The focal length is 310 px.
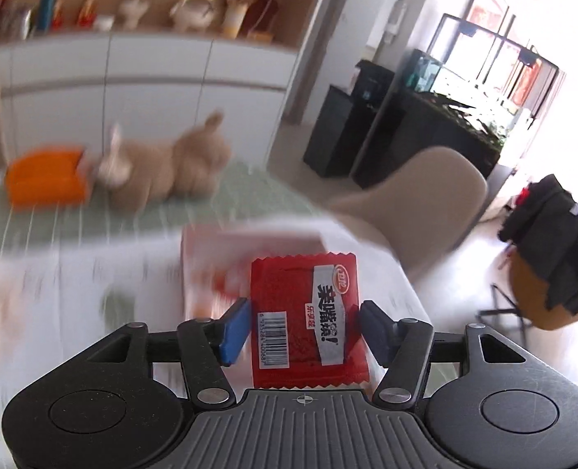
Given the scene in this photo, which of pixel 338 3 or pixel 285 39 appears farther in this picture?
pixel 338 3

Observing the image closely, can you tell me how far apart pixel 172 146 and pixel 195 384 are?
484mm

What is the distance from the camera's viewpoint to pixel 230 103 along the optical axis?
1.261 metres

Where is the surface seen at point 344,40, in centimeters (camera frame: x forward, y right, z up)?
(263.2, 53.9, 195.7)

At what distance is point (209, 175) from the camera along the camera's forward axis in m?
0.510

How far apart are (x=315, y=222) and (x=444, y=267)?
5.892 feet

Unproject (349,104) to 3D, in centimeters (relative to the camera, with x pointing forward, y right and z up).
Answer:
(202.9, 42.6, 93.0)

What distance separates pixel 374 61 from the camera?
2.098m

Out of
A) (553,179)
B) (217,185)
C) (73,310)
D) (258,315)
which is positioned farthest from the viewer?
(553,179)

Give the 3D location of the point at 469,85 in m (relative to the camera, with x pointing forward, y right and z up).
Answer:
(1.855, 1.369, 1.142)

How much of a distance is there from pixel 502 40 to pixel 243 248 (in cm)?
225.9

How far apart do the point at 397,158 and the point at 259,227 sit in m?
2.070

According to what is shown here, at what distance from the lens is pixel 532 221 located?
1.271 metres

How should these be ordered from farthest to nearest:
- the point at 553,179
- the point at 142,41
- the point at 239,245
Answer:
the point at 553,179 → the point at 142,41 → the point at 239,245

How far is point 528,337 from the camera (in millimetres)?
1680

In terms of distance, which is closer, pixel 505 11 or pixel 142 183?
pixel 142 183

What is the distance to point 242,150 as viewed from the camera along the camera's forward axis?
1464mm

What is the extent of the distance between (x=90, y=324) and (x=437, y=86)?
2436mm

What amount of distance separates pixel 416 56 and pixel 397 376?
2.343m

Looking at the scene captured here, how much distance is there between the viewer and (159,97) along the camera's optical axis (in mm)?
1075

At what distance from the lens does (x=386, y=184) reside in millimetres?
1209

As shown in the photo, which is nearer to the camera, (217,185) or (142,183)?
(142,183)

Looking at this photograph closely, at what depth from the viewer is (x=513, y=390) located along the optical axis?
5.1cm
